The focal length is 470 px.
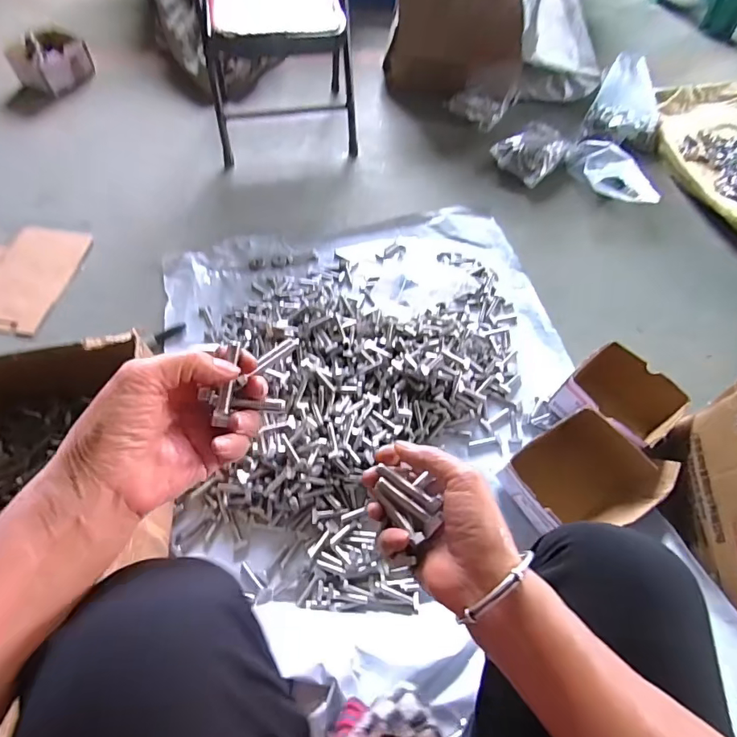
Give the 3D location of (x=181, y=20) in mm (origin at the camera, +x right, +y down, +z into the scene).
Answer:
(-516, -959, 1283)

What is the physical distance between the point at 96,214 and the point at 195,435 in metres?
0.990

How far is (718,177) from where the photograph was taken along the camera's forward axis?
1.115m

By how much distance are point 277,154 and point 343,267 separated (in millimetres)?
439

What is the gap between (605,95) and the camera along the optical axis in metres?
1.087

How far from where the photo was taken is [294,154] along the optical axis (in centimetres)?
117.9

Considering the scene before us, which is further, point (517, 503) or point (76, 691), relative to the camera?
point (517, 503)

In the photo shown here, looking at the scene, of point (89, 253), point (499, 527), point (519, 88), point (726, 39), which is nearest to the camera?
point (499, 527)

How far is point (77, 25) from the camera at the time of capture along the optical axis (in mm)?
1585

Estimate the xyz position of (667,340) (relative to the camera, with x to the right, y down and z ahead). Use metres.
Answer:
(0.554, -0.051, 0.862)

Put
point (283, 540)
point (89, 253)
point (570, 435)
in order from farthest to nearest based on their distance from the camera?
point (89, 253) > point (570, 435) > point (283, 540)

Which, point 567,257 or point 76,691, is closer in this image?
point 76,691

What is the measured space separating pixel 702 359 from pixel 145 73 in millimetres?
1612

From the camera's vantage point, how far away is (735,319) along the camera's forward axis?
817 mm

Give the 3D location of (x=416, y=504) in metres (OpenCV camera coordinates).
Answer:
(0.035, 0.099, 0.339)

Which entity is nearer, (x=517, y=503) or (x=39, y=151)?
(x=517, y=503)

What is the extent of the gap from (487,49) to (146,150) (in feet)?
2.935

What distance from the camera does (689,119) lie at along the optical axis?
1.250 m

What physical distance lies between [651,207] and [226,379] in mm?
1104

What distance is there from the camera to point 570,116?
1327mm

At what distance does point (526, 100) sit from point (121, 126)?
1.117 metres

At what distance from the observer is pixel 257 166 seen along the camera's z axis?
45.00 inches

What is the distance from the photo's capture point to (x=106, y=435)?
234mm
